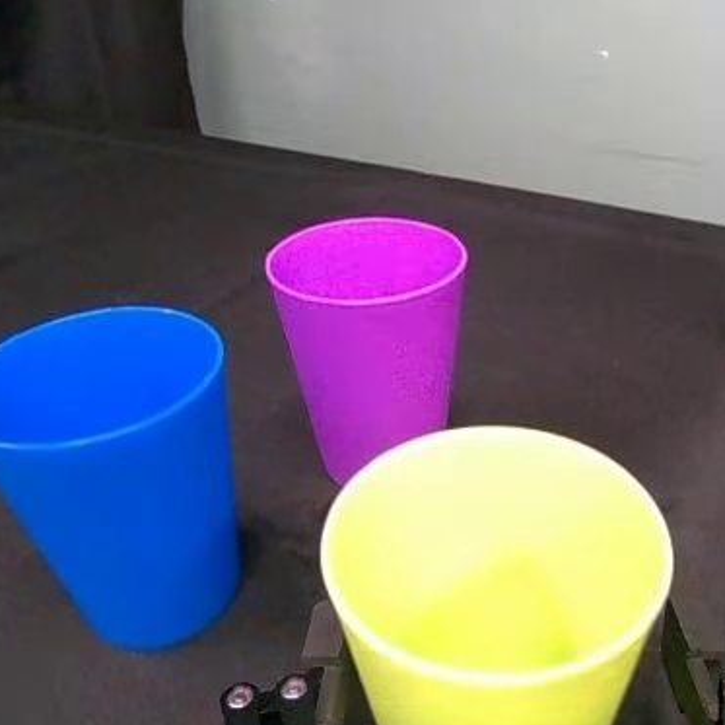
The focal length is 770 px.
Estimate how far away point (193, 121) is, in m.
0.833
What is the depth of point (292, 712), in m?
0.148
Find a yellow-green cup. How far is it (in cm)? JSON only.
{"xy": [498, 556], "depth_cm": 17.3}
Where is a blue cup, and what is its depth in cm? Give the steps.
Location: (92, 414)
Edge pixels: (48, 324), (232, 593)
Size in the image = sqrt((232 - 48)^2 + (593 - 324)^2) = 326 px
True size: about 9.1 cm
Depth = focal length * true size / size in the image = 770 * 9.1 / 326 = 21.5 cm
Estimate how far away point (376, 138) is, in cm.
88.0
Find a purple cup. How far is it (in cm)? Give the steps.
Location: (368, 391)
Edge pixels: (294, 365), (459, 315)
Size in the image = sqrt((459 - 294)^2 + (365 - 315)^2) = 172 px
True size: about 5.5 cm
Depth = focal length * true size / size in the image = 770 * 5.5 / 172 = 24.6 cm
